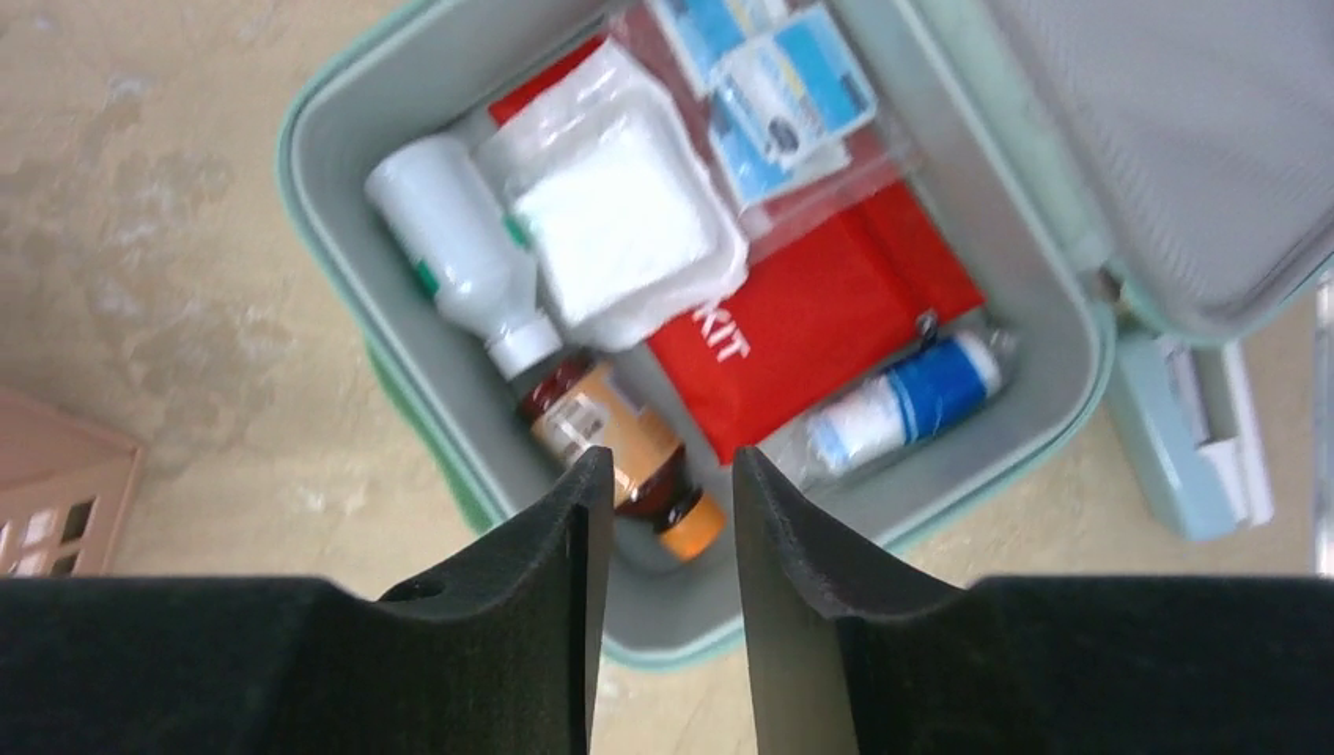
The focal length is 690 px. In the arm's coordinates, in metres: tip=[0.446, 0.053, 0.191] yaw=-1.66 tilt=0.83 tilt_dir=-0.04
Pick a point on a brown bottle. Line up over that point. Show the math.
Brown bottle: pixel (581, 409)
Spot straight below the gripper: (695, 401)
Error right in the picture ≈ -0.046 m
Error up in the picture ≈ -0.001 m
Picture right, in the arm's axes = (cos(yaw), sin(yaw)) = (cos(-1.66), sin(-1.66)) = (-0.089, -0.996)
Picture up, in the arm's axes = (-sin(yaw), cos(yaw)) = (0.996, -0.089)
Move = error right * picture right + error up * picture up = -0.046 * (-0.089, -0.996) + (-0.001) * (0.996, -0.089) = (0.003, 0.046) m
Target = tip + move = (0.446, 0.053) + (0.003, 0.046) = (0.449, 0.099) m
Length of the move = sqrt(0.003^2 + 0.046^2) = 0.046 m
Lined up before moving (within 0.02 m)? 0.046 >= 0.02, so no
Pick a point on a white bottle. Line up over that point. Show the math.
White bottle: pixel (428, 192)
Spot straight below the gripper: (695, 401)
Error right in the picture ≈ -0.105 m
Error up in the picture ≈ 0.085 m
Picture right, in the arm's axes = (cos(yaw), sin(yaw)) = (cos(-1.66), sin(-1.66)) = (-0.089, -0.996)
Picture up, in the arm's axes = (-sin(yaw), cos(yaw)) = (0.996, -0.089)
Move = error right * picture right + error up * picture up = -0.105 * (-0.089, -0.996) + 0.085 * (0.996, -0.089) = (0.094, 0.097) m
Target = tip + move = (0.446, 0.053) + (0.094, 0.097) = (0.540, 0.150) m
Length of the move = sqrt(0.094^2 + 0.097^2) = 0.135 m
Lined up before moving (within 0.02 m)? 0.135 >= 0.02, so no
